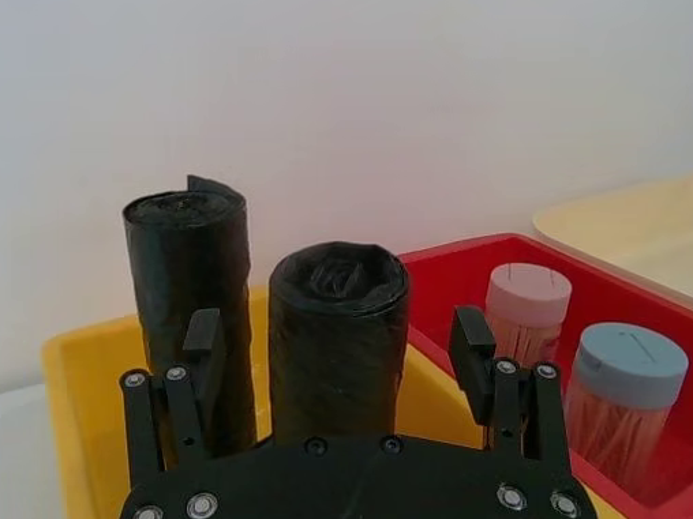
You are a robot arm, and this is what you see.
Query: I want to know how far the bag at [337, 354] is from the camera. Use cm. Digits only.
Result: 14.8
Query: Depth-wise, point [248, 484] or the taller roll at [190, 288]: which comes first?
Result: point [248, 484]
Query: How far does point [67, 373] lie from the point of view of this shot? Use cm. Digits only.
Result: 26.8
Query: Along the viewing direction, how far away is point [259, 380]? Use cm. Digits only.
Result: 35.6
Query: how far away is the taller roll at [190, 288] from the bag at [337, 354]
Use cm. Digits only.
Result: 7.9
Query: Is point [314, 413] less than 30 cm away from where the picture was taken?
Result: Yes
